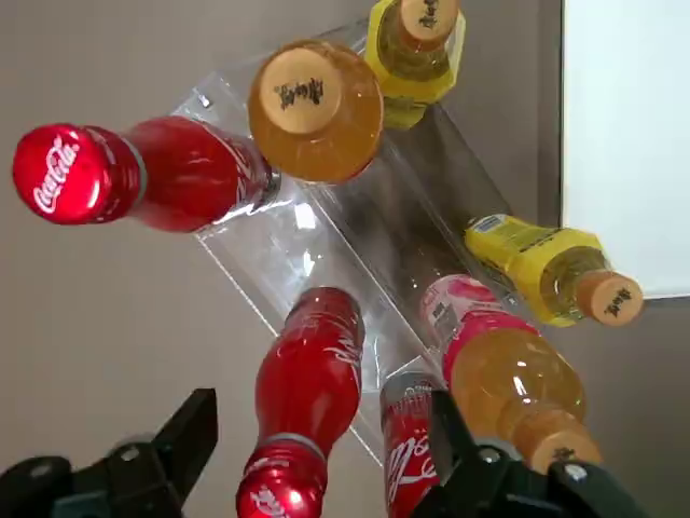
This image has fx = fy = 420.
In the approach direction, what's the distance between the fingertips and the red cola bottle located at x=309, y=372? Use cm. 3 cm
